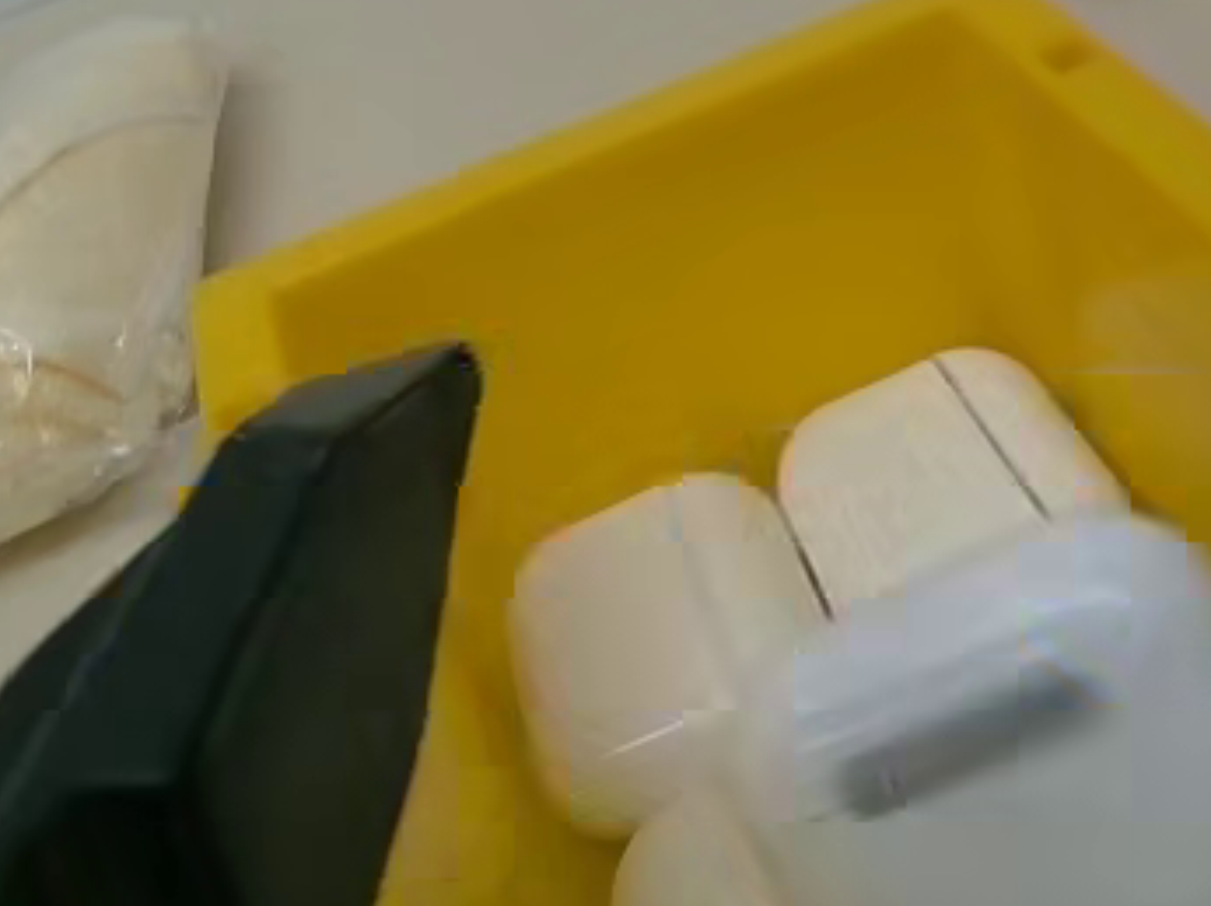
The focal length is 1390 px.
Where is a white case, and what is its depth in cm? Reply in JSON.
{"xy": [659, 599], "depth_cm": 18.8}
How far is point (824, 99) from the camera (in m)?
0.186
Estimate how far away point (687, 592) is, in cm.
18.8
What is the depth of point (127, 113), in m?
0.330
